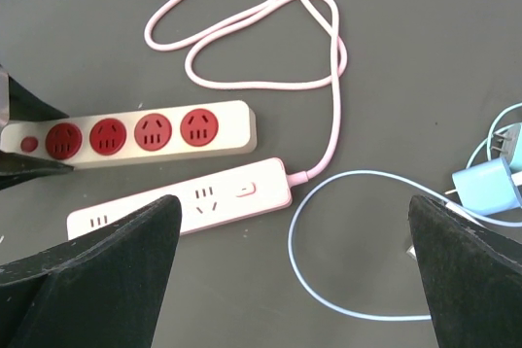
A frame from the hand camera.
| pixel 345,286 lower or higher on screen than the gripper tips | lower |
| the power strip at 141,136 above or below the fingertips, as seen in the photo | above |
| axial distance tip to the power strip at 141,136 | 16.5 cm |
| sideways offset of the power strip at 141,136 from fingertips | 15.1 cm to the left |
